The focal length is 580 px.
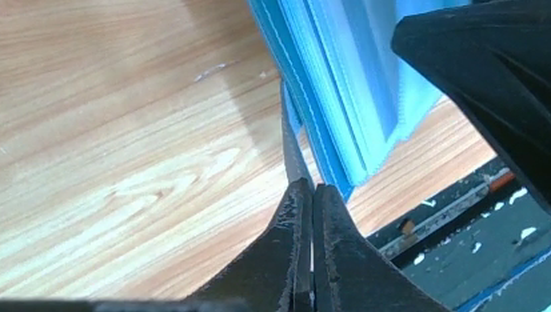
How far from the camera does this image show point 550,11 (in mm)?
135

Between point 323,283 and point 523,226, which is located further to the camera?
point 523,226

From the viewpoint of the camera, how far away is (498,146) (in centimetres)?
16.8

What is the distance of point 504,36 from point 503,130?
0.031 metres

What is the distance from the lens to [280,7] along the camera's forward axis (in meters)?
0.172

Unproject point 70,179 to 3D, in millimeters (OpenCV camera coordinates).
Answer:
(-72, 8, 211)

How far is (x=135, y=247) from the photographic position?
23.5 centimetres

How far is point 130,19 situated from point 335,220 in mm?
117

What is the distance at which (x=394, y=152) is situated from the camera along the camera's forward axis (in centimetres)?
27.3

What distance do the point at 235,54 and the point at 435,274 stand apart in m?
0.188

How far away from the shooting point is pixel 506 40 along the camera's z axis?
0.152 m

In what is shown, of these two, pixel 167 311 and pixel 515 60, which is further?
pixel 515 60

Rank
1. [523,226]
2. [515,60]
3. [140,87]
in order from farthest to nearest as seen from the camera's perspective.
[523,226], [140,87], [515,60]

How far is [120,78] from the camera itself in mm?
202

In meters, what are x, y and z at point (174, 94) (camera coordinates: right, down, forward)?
(-0.037, -0.023, 0.213)

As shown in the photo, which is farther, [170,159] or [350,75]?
[170,159]

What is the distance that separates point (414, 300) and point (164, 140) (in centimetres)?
15.6

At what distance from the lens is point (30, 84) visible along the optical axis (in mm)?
191

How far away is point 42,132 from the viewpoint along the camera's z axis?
199mm

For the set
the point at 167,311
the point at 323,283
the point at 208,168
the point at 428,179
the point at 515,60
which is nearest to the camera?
the point at 167,311

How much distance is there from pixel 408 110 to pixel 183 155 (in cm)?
8.8

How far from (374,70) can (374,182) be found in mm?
88

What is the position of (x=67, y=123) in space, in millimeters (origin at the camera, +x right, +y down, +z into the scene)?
(-70, -11, 202)
